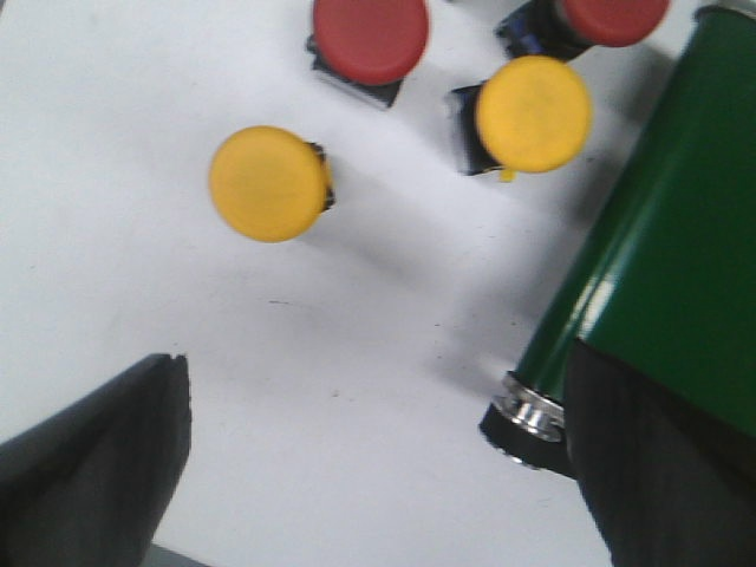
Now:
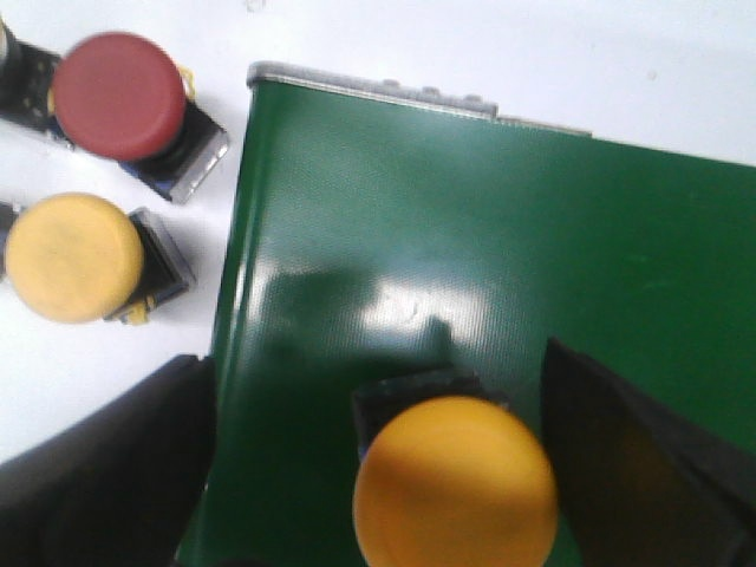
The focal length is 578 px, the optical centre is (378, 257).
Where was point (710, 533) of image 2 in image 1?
on the gripper
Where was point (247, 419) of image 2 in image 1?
[618, 295]
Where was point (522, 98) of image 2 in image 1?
out of view
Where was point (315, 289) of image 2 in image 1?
[711, 207]
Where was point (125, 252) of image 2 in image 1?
[583, 124]
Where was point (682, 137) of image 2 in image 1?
out of view
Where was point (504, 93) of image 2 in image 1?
out of view
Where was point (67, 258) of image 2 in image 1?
[537, 114]
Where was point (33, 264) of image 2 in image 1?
[508, 110]
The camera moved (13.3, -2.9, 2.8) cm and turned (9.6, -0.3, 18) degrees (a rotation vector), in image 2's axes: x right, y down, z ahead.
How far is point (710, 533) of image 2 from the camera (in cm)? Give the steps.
Same point in image 1: it moves with the camera, so can't triangulate
Depth by eye ≈ 6.7 cm
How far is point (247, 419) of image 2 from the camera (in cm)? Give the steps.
Same point in image 1: (618, 295)
Lens distortion: small
With the camera's turn undone = (618, 295) rotated by (-9.6, 0.3, -18) degrees = (640, 314)
Shift in x = 640 - 247 = 393 px
Pixels from centre = 640 - 378 = 262 px
Depth = (focal length × move right - pixels from centre × move ahead) / shift = (578 × 13.3 - 262 × 2.8) / 393 = (7687.4 - 733.6) / 393 = 6953.8 / 393 = 17.7 cm
